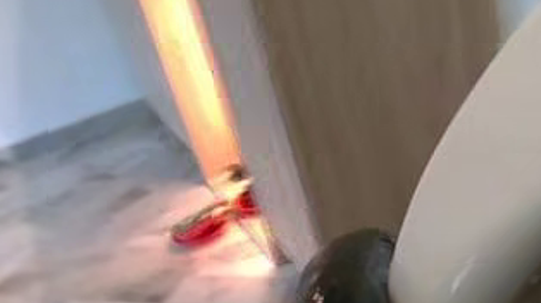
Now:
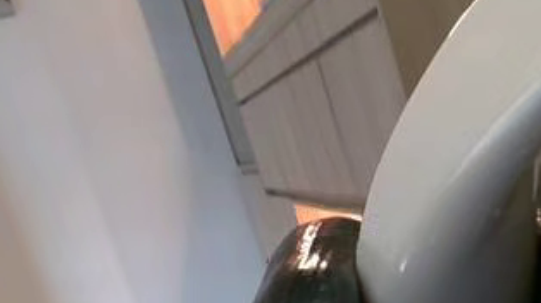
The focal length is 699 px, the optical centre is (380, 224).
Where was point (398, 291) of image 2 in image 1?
moved
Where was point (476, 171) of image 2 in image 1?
moved
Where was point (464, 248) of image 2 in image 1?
moved
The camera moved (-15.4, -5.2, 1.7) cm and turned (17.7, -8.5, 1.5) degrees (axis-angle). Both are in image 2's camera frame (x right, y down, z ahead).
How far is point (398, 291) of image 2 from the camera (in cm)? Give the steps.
Same point in image 1: it moved, so can't triangulate
Depth ~ 7.0 cm
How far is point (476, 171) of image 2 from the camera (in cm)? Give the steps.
Same point in image 1: it moved, so can't triangulate
Depth ~ 6.3 cm
